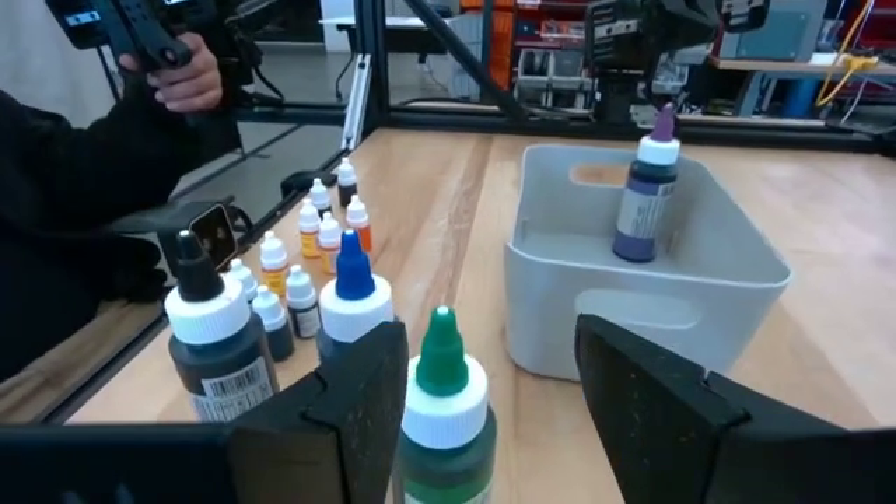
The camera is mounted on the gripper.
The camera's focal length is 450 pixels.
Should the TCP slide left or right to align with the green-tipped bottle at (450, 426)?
left
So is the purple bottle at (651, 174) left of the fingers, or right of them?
right
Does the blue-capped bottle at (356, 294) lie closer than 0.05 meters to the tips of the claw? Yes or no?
no
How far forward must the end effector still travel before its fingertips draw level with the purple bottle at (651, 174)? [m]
0.238 meters
